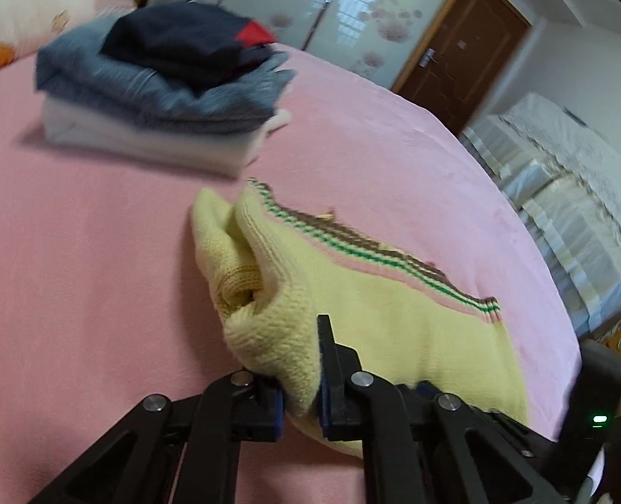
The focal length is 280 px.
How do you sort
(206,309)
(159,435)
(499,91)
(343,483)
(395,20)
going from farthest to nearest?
(499,91) → (395,20) → (206,309) → (343,483) → (159,435)

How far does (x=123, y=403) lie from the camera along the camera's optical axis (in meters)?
0.11

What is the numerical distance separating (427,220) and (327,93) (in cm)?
47.6

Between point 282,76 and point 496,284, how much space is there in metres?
0.42

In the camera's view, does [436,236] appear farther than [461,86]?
No

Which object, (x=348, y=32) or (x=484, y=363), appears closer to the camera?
(x=484, y=363)

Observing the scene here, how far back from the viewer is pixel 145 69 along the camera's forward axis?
0.580 feet

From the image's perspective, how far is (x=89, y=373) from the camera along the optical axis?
0.11m

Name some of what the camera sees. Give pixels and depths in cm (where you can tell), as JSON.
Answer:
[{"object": "bed", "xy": [44, 263]}, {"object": "sweater", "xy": [371, 309], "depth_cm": 20.4}]

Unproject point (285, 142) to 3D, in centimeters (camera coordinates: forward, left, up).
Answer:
(37.0, 3.4, 15.1)

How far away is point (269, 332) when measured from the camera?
7.5 centimetres

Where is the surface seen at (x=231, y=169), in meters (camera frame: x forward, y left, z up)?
(0.250, 0.074, 0.078)

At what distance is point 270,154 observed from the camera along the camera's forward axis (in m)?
0.34

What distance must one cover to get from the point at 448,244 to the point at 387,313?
0.22m

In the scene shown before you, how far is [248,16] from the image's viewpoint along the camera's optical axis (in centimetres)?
142.1

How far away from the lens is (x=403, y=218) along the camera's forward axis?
14.12 inches

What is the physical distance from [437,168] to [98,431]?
719 mm

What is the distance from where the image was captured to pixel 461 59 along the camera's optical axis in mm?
2003
